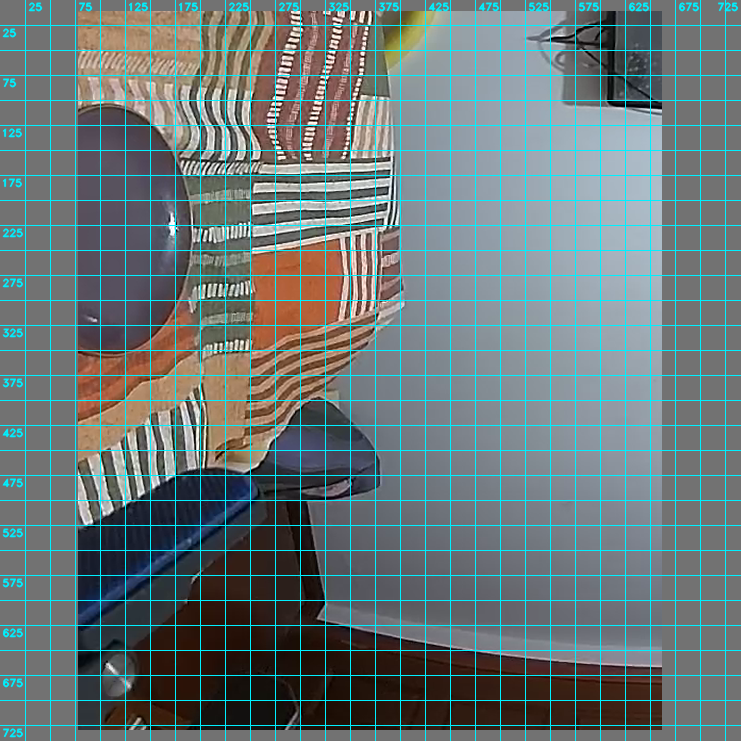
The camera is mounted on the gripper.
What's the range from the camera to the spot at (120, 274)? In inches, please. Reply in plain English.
That's 20.2 in.
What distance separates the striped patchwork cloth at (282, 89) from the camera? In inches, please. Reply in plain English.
About 26.3 in.
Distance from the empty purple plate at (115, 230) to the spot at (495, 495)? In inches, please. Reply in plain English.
Close to 65.6 in.
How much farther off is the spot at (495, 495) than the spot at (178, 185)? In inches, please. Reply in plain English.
Just about 56.4 in.
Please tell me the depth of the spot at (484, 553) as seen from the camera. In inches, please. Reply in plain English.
83.6 in, roughly.
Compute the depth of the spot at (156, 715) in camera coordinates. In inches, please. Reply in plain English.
That's 54.2 in.
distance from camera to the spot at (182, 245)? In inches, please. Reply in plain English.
It's about 22.3 in away.
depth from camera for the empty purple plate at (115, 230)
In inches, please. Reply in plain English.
19.8 in.
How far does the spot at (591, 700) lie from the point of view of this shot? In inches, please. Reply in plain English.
Approximately 79.1 in.
